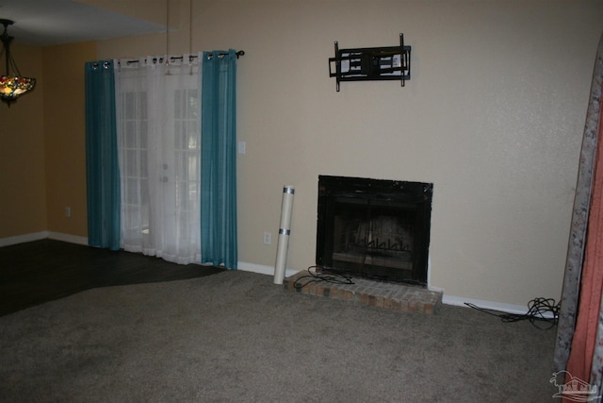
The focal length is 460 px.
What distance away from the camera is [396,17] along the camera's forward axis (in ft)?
11.8

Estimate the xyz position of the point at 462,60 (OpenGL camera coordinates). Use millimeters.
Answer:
(1202, 1050, -3404)

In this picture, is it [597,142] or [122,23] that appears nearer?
[597,142]

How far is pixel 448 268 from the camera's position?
3.58 metres

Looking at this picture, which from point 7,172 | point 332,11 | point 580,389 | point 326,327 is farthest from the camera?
point 7,172

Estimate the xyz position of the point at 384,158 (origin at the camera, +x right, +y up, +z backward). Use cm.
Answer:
(68, 35, -373)

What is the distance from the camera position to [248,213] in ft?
14.3

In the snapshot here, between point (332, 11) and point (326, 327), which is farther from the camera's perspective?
point (332, 11)

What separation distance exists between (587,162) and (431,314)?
144 centimetres

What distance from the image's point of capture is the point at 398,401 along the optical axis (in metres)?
2.18

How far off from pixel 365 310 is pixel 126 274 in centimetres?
219

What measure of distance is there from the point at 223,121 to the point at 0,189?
2861 millimetres

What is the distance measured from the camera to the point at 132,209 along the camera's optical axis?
15.9 feet

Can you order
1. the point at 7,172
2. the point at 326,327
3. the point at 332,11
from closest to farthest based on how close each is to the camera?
the point at 326,327 < the point at 332,11 < the point at 7,172

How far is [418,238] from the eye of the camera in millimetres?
3660

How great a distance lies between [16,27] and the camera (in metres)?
4.38

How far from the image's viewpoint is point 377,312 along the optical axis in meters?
3.31

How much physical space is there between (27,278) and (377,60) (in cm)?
347

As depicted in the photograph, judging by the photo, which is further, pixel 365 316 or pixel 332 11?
pixel 332 11

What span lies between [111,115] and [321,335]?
11.0 ft

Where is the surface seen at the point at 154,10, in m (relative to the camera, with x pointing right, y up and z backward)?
(-1.38, 1.78, -4.26)

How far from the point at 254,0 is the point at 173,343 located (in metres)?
3.03

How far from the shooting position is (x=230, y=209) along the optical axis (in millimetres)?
4277
